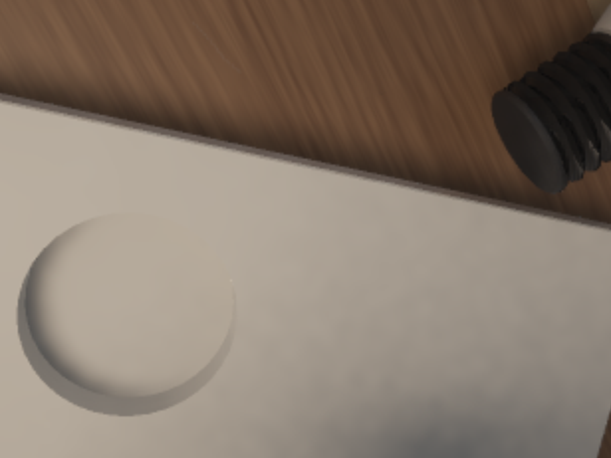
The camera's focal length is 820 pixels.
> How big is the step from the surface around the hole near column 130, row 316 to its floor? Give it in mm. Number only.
10
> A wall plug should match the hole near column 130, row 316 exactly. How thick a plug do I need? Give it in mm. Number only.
43
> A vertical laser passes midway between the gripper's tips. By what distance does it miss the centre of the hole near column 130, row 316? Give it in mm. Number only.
45
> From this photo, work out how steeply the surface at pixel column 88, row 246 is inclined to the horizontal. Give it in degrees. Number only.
0
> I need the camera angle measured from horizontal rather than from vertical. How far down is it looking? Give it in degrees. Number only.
76
